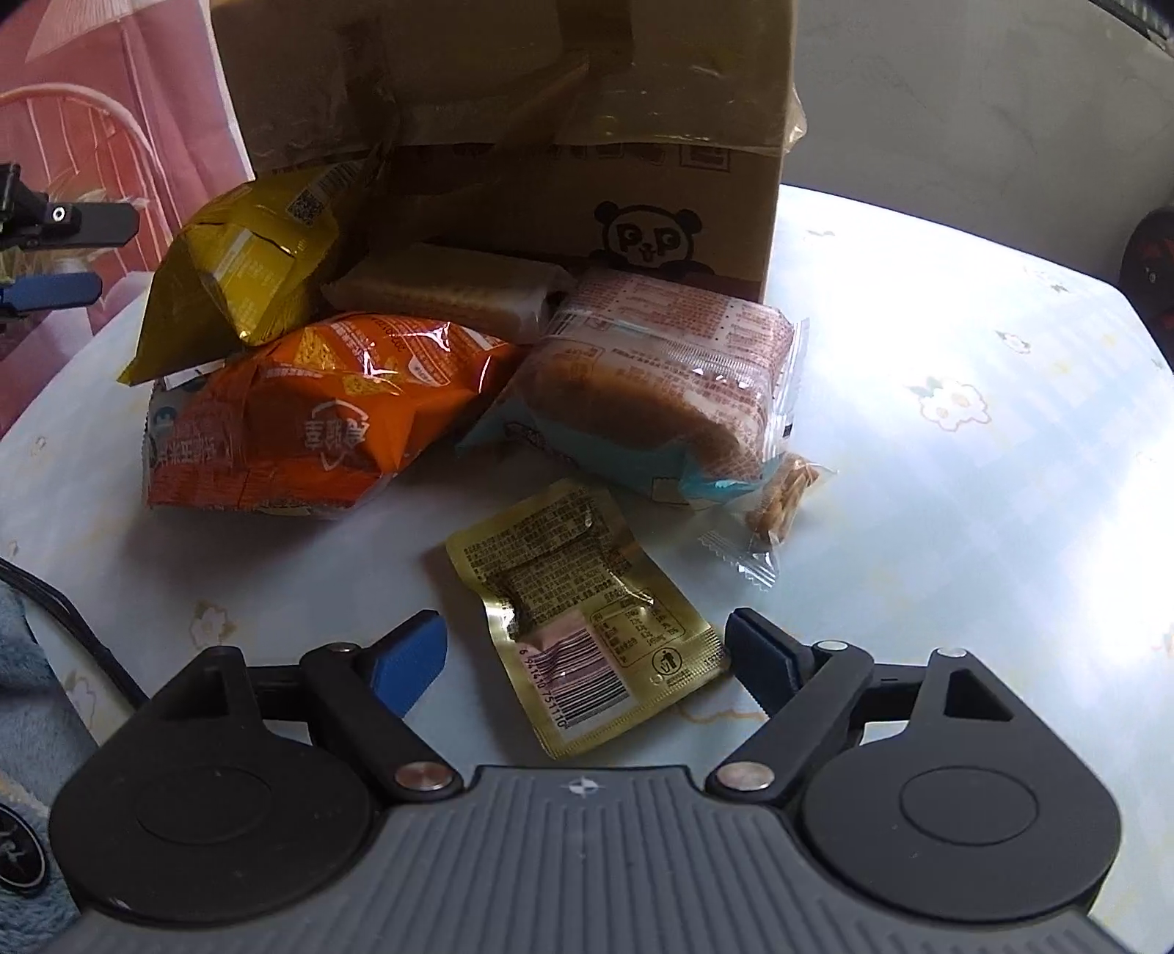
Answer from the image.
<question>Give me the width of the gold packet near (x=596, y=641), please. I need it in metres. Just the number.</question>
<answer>0.054</answer>
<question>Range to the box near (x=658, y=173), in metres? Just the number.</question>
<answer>0.193</answer>
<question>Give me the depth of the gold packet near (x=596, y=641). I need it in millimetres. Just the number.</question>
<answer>150</answer>
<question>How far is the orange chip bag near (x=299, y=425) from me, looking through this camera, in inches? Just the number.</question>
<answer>5.6</answer>
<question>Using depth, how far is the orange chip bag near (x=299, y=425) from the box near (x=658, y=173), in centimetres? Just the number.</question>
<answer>16.4</answer>
